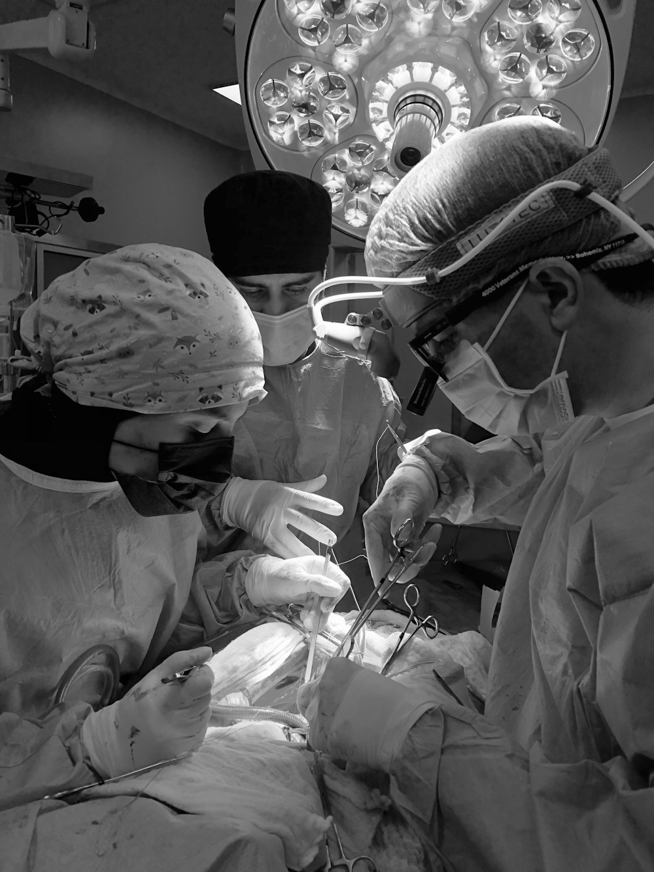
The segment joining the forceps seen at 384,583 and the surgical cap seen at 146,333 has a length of 42 centimeters.
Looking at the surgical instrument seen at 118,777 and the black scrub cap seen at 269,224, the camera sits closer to the surgical instrument.
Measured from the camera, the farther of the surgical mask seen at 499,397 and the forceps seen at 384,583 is the forceps.
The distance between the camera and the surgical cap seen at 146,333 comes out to 83 centimeters.
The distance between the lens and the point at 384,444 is 136 centimeters.
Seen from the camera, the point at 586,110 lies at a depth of 91 centimeters.
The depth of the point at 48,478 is 88 centimeters.
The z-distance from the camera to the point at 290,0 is 85 centimeters.
